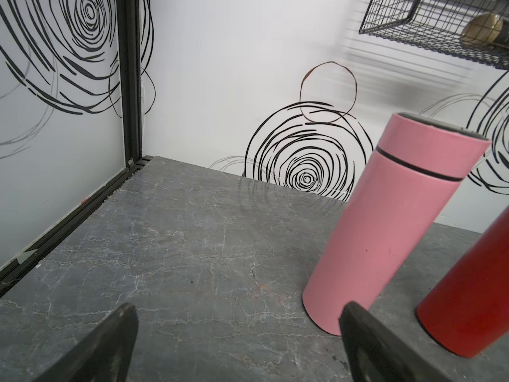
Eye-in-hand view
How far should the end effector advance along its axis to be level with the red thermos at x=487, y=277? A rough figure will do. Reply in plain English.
Projected onto the approach axis, the distance from the fingertips to the red thermos at x=487, y=277 comes to 0.10 m.
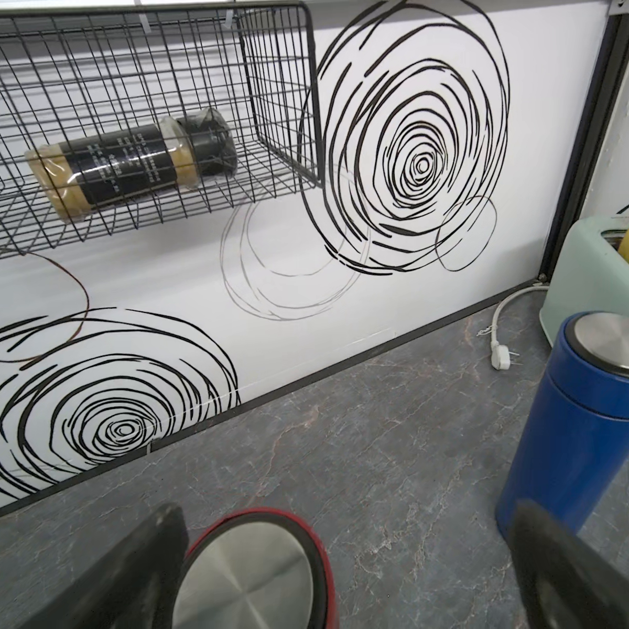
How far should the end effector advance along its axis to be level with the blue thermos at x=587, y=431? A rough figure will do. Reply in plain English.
Projected onto the approach axis, the distance from the fingertips to the blue thermos at x=587, y=431 comes to 0.10 m.
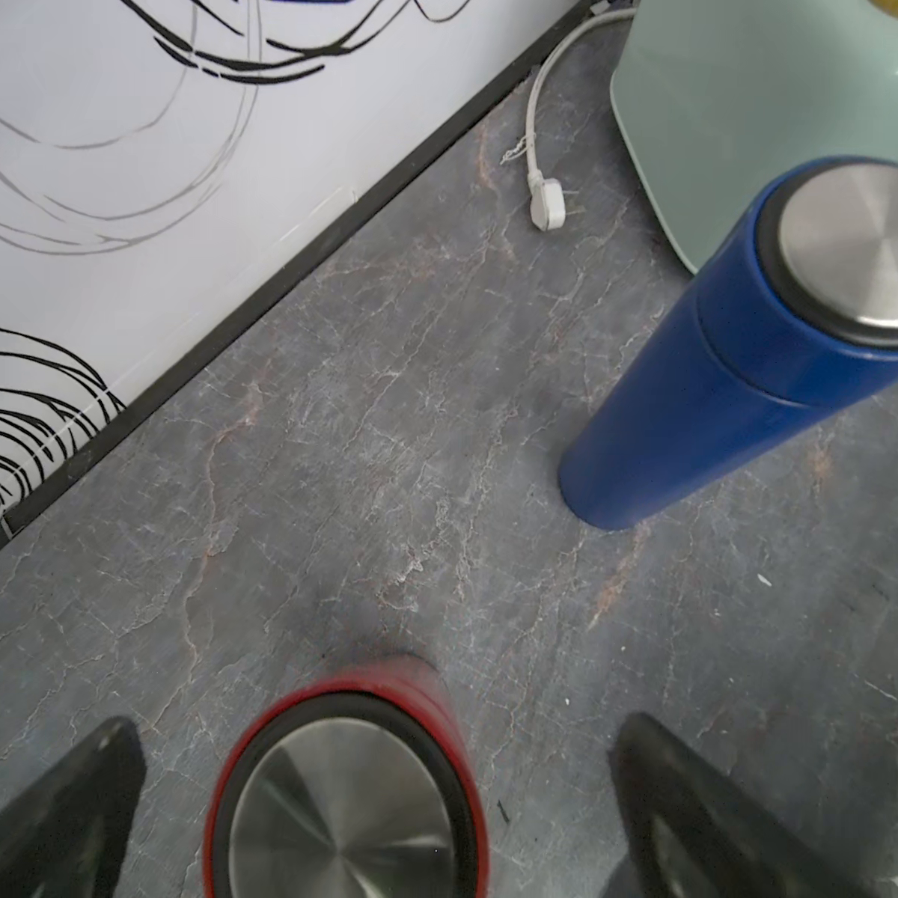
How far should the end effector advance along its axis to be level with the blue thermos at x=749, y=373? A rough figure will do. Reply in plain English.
Projected onto the approach axis, the distance from the fingertips to the blue thermos at x=749, y=373 comes to 0.09 m.
